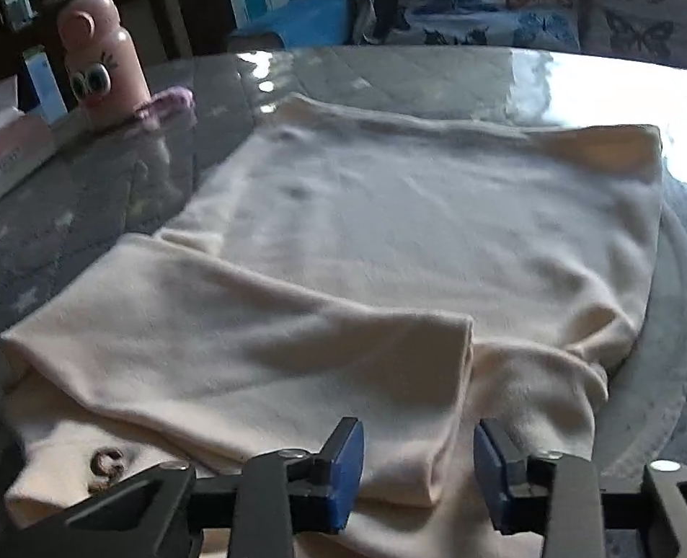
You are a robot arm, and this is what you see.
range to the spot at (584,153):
11.7 inches.
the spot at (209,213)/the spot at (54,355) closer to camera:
The spot at (54,355).
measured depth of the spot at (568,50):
52.2 inches.
